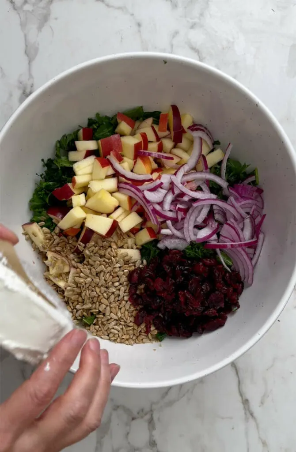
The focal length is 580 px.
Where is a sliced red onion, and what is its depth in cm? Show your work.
Position in the image: (230, 245)
Opposite edges: (204, 246), (257, 242)
Size in the image = sqrt((257 - 204)**2 + (246 - 242)**2) = 53 px
Real size ~ 5.1 cm
Depth = focal length * real size / size in the image = 580 * 5.1 / 53 = 55.8 cm
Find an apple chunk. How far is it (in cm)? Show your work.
Position in the image: (101, 225)
Opposite edges: (85, 220), (115, 229)
Size in the image = sqrt((115 - 85)**2 + (229 - 220)**2) = 31 px
Real size ~ 3.0 cm
Depth = focal length * real size / size in the image = 580 * 3.0 / 31 = 56.1 cm
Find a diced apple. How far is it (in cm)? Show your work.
Position in the image: (175, 124)
Opposite edges: (172, 105), (177, 142)
Size in the image = sqrt((177 - 172)**2 + (142 - 105)**2) = 37 px
Real size ~ 3.7 cm
Depth = focal length * real size / size in the image = 580 * 3.7 / 37 = 58.0 cm
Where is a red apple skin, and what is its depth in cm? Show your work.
Position in the image: (85, 238)
Opposite edges: (75, 252), (90, 228)
Size in the image = sqrt((90 - 75)**2 + (252 - 228)**2) = 28 px
Real size ~ 2.7 cm
Depth = focal length * real size / size in the image = 580 * 2.7 / 28 = 55.9 cm
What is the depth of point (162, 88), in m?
0.554
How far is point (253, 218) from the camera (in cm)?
57.3
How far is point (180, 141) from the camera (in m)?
0.579
